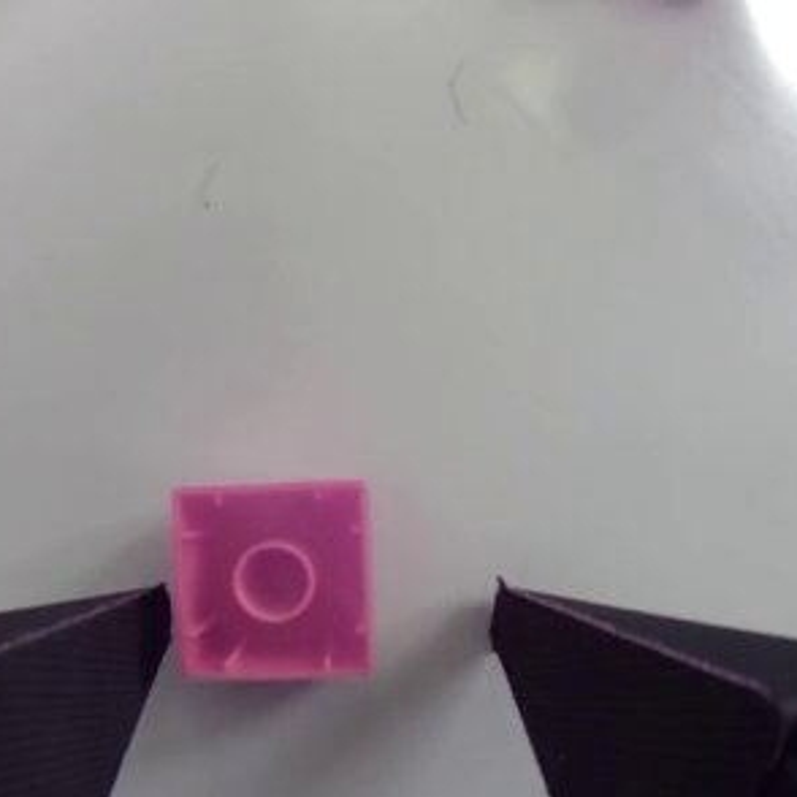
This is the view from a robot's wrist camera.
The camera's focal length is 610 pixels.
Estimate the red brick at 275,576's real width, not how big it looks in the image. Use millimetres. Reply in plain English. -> In reality, the red brick at 275,576 is 32 mm wide.
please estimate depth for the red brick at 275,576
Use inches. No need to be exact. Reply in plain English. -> The estimated depth of the red brick at 275,576 from the camera is 4 in.
